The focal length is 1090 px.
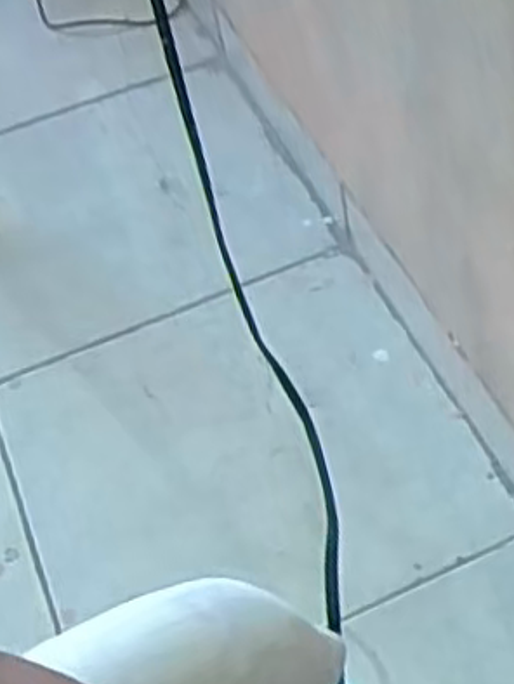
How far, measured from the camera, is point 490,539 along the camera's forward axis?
0.906 meters

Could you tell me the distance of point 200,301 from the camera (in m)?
1.133

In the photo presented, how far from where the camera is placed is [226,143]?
1.351m

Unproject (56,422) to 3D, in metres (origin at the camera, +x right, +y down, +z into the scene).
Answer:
(-0.191, 0.079, 1.092)

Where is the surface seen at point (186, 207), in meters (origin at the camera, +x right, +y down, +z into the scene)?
(-0.074, -0.146, 1.217)

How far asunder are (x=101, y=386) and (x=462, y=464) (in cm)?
37.0

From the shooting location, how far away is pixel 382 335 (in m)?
1.064

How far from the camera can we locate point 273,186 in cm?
126.1

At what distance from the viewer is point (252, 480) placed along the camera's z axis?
0.989 meters

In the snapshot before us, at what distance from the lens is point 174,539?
3.215 feet

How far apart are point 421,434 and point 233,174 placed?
0.471 m

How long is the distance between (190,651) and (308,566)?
0.348 m

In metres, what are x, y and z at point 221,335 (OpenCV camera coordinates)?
(-0.034, -0.005, 1.096)

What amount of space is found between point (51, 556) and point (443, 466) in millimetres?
356

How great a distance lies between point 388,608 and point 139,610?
319 mm

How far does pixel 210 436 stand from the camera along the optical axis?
3.390 ft

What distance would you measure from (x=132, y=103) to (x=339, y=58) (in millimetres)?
318

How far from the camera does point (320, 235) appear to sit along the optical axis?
1172mm
